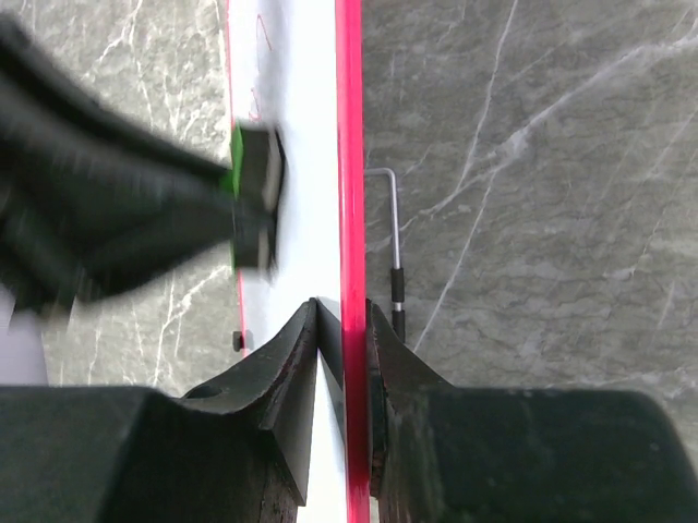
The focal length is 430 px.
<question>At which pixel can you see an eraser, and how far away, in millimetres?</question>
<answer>column 253, row 185, 187 millimeters</answer>
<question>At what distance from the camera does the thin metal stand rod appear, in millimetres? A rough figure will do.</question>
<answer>332 millimeters</answer>
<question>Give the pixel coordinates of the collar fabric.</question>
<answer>The camera can't see the collar fabric from here.</answer>
